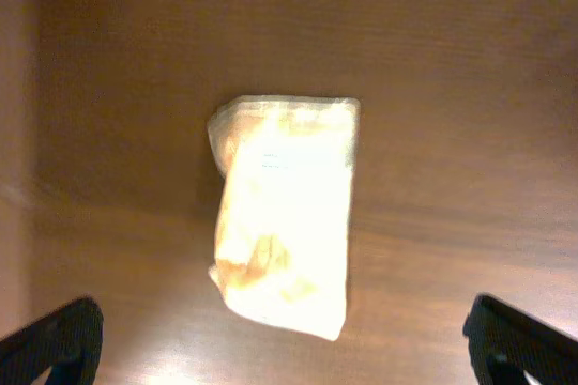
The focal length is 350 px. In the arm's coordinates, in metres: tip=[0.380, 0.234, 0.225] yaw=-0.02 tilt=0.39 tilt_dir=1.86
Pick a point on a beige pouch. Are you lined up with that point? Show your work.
Beige pouch: at (283, 137)
Going straight down, the gripper lands at: (328, 208)
Offset right in the image ~ -0.042 m
Offset up in the image ~ 0.064 m
Image right, in the arm's axes = (cos(yaw), sin(yaw)) = (cos(-0.02), sin(-0.02)) = (1.000, -0.020)
Image up, in the arm's axes = (-sin(yaw), cos(yaw)) = (0.020, 1.000)
Move = offset right * image right + offset up * image up = -0.042 * (1.000, -0.020) + 0.064 * (0.020, 1.000) = (-0.041, 0.065) m
Target = tip + move = (0.380, 0.234) + (-0.041, 0.065) = (0.339, 0.299) m
Length of the move = sqrt((-0.041)**2 + 0.065**2) = 0.077 m
Lined up (within 0.02 m)? 0.077 >= 0.02, so no
